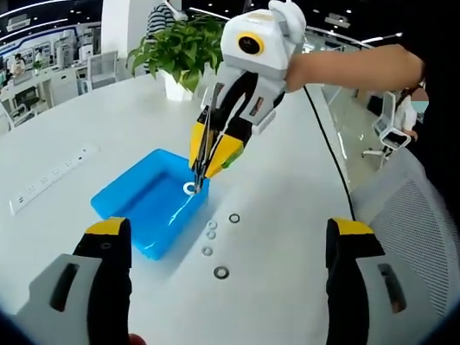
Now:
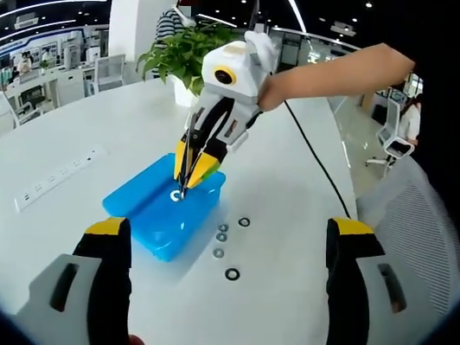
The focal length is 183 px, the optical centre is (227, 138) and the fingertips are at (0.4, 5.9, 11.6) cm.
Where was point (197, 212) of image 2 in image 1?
[186, 209]
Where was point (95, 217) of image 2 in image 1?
[88, 218]
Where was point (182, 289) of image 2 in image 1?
[173, 288]
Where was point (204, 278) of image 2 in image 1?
[193, 277]
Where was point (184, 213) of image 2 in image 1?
[173, 210]
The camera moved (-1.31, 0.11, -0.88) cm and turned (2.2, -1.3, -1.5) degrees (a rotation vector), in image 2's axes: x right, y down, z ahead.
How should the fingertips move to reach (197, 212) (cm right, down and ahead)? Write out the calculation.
Same point in image 1: (186, 209)
Lens distortion: too large to triangulate
Depth ~ 23.1 cm
Right of the camera ~ -4.1 cm
Down from the camera ~ 9.9 cm
Offset = (right, down, depth) - fingertips = (-4.1, 9.9, 23.1) - (0.4, 5.9, 11.6) = (-4.5, 4.0, 11.5) cm
Between the fingers? no
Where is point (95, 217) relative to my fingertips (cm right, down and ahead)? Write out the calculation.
Same point in image 1: (88, 218)
Lens distortion: too large to triangulate
Depth ~ 22.2 cm
Right of the camera ~ -21.8 cm
Down from the camera ~ 13.0 cm
Offset = (right, down, depth) - fingertips = (-21.8, 13.0, 22.2) - (0.4, 5.9, 11.6) = (-22.2, 7.1, 10.6) cm
Between the fingers? no
